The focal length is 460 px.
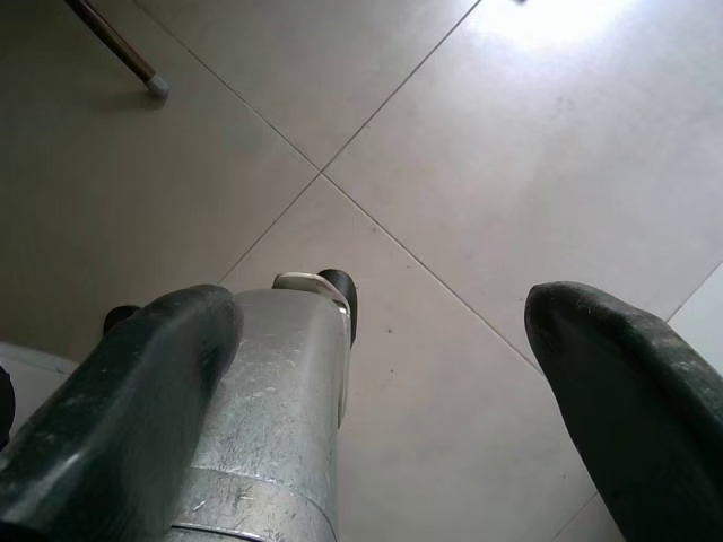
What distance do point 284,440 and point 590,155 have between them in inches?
24.99

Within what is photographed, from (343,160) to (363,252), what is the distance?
5.02 inches

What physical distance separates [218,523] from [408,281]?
1.777ft

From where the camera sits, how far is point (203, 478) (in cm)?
9.8

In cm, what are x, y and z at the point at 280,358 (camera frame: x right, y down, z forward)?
(-2.6, 3.0, 14.9)

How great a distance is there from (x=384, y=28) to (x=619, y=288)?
476 millimetres

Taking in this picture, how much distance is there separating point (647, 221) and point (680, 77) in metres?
0.205

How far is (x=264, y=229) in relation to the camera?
0.628 metres

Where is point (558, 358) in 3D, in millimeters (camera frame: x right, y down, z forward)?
(38, 18, 90)

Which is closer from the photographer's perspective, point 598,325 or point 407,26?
point 598,325

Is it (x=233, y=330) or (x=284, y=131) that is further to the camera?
(x=284, y=131)

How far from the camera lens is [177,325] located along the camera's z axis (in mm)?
74

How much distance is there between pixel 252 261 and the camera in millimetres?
629

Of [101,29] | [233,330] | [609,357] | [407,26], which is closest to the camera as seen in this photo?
[609,357]

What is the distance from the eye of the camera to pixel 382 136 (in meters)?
0.625

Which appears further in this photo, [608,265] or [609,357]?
[608,265]

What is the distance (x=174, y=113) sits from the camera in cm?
63.1

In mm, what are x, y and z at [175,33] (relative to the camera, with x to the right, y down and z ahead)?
(-256, -321, 628)

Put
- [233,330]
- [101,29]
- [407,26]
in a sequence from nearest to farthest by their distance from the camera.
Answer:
1. [233,330]
2. [101,29]
3. [407,26]

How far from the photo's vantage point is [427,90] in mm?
630

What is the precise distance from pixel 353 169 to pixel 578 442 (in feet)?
1.858

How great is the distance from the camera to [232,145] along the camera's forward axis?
0.628 metres

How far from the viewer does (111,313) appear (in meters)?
0.629
